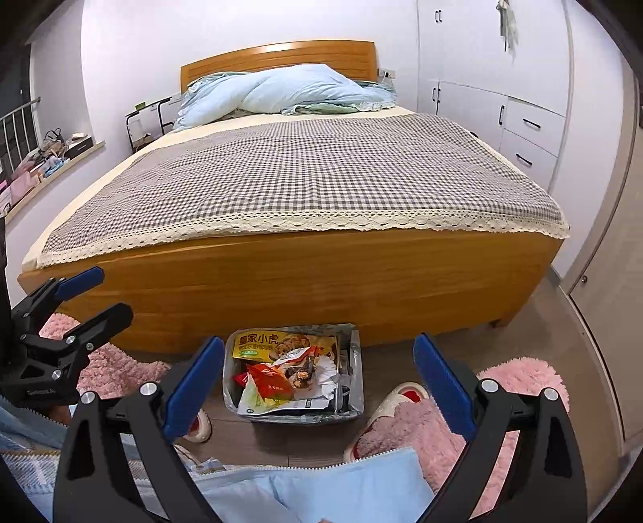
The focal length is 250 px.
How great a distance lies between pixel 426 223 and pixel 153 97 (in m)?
2.575

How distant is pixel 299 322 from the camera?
1.642 ft

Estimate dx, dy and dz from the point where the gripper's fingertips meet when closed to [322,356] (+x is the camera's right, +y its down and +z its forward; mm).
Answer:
(4, 144, 351)

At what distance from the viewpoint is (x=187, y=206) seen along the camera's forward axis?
0.398 m

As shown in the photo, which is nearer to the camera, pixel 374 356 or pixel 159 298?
pixel 159 298

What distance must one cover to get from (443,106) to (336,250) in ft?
6.138

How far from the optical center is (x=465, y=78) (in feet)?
3.463

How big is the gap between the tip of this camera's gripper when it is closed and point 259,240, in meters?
0.255

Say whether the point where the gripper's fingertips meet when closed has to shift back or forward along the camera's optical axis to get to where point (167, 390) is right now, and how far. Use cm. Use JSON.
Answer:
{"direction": "back", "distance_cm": 5.1}

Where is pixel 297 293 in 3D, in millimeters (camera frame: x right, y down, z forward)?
(-39, 48, 437)

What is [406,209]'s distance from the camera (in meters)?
0.359

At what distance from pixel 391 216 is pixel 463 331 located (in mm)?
555

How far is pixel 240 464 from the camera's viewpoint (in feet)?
1.419

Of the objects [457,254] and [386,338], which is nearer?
[457,254]

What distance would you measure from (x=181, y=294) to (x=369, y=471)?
42.3 cm

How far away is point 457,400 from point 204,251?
0.374 m

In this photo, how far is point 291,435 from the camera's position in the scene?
0.491 meters

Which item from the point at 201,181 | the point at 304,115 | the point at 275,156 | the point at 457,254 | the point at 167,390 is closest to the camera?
the point at 167,390

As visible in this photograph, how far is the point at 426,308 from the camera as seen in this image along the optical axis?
1.659ft

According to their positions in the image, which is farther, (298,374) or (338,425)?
(338,425)

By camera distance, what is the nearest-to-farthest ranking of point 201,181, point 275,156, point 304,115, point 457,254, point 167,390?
point 167,390, point 457,254, point 201,181, point 275,156, point 304,115

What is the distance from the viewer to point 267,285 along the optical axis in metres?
0.417

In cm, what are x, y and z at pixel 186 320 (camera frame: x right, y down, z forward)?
(-29.2, 11.7, 48.0)

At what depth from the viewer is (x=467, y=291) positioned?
1.565ft

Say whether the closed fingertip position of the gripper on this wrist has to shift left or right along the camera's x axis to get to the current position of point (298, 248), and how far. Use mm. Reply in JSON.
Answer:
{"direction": "left", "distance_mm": 32}

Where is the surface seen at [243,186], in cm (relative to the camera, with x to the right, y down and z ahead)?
(-14.1, -15.0, 43.1)

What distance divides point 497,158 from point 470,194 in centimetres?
37.3
